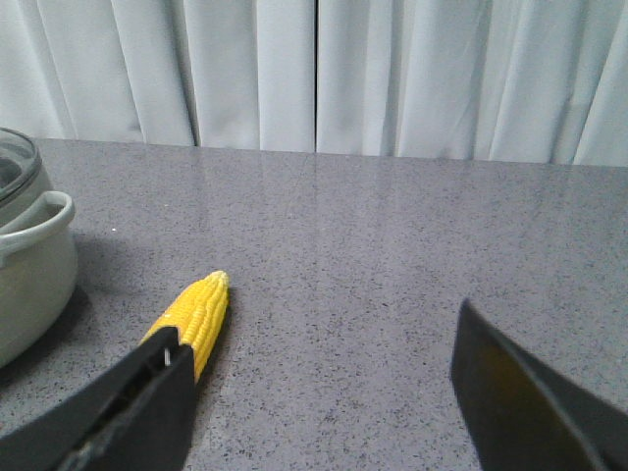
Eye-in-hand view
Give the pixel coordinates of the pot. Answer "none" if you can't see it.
29,276
